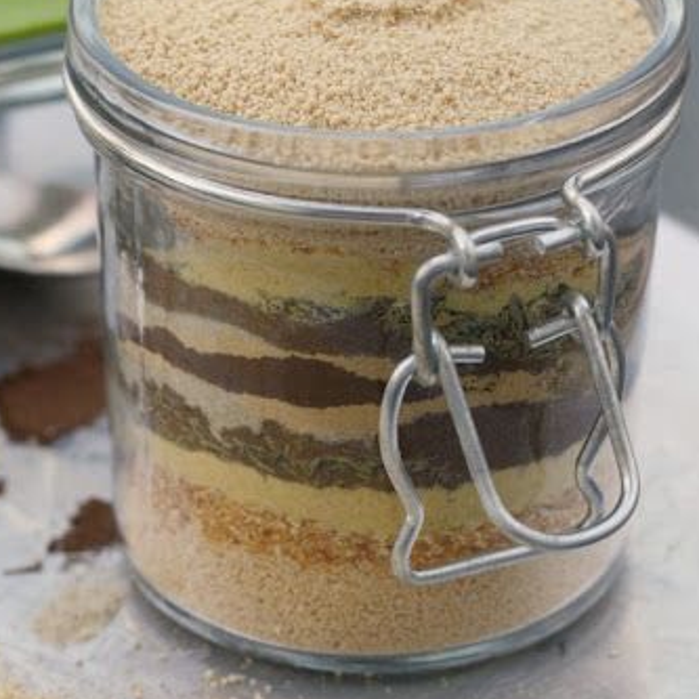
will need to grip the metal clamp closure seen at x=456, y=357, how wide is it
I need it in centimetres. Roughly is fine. My estimate is 3 centimetres.
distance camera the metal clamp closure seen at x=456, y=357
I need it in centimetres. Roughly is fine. Roughly 41 centimetres from the viewpoint.
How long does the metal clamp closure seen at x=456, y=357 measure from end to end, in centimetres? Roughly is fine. close to 6 centimetres
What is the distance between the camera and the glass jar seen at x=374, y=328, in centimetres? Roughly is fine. The glass jar seen at x=374, y=328 sits about 41 centimetres away.
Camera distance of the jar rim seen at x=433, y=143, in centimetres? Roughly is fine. 40 centimetres or so.
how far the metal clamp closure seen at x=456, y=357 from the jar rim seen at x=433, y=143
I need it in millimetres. About 31 millimetres apart.
